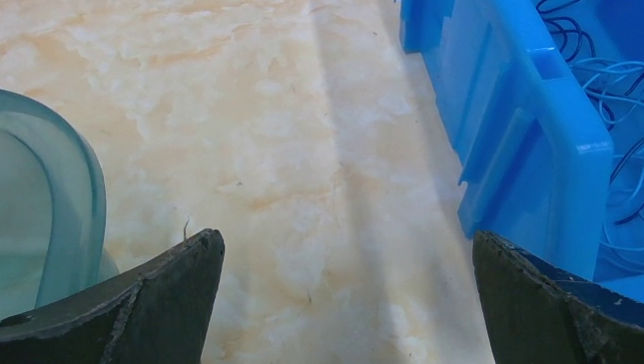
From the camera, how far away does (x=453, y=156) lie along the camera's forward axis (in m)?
0.24

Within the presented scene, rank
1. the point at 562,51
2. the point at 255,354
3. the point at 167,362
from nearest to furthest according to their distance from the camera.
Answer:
the point at 167,362
the point at 255,354
the point at 562,51

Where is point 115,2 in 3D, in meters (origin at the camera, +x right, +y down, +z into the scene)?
(-0.159, -0.138, 0.340)

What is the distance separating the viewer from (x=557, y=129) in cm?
11.3

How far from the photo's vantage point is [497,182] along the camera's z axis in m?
0.16

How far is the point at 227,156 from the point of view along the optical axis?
0.25 m

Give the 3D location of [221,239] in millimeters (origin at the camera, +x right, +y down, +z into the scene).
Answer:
(-34, 20, 151)

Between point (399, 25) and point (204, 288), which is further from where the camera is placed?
point (399, 25)

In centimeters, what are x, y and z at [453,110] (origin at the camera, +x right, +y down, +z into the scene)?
(7.1, -3.9, 22.8)

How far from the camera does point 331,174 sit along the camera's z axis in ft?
0.79

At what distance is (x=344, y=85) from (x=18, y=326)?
0.23 m

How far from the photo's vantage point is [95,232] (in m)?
0.15

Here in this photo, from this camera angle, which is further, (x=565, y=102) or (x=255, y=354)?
(x=255, y=354)

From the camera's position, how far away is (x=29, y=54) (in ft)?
1.03

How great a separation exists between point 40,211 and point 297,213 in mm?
141

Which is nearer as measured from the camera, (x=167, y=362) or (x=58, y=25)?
(x=167, y=362)

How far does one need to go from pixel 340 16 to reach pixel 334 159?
12.4cm

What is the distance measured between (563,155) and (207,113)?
0.21 m

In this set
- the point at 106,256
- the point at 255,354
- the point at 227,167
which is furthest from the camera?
the point at 227,167

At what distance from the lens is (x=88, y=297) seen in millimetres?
92

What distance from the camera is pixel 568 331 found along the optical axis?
8.1 centimetres

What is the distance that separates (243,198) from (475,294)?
0.423ft

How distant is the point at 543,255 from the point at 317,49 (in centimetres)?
21.0
